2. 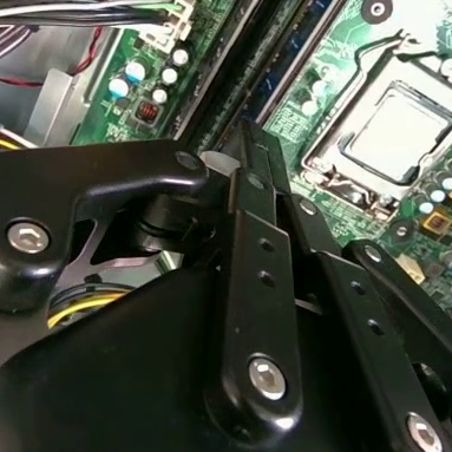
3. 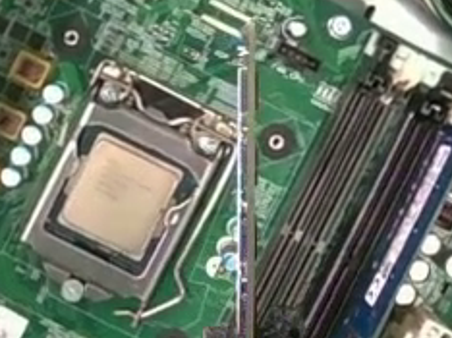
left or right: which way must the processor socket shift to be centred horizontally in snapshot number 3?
right
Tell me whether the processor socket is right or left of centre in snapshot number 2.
right
